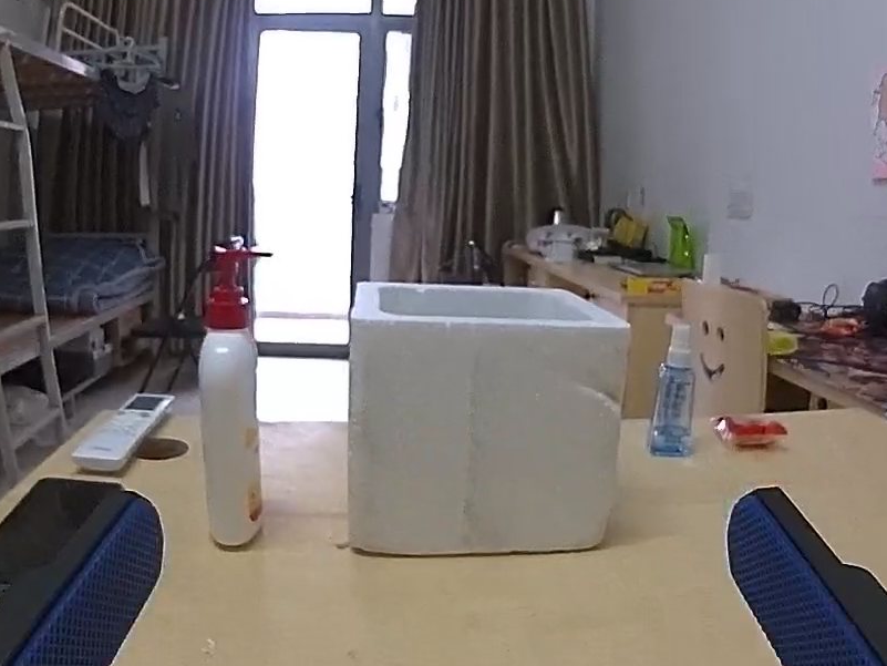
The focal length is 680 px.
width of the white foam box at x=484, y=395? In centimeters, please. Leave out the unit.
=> 17.5
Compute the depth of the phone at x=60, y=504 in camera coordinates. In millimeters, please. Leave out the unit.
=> 427
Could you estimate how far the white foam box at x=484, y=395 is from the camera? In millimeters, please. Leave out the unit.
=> 419
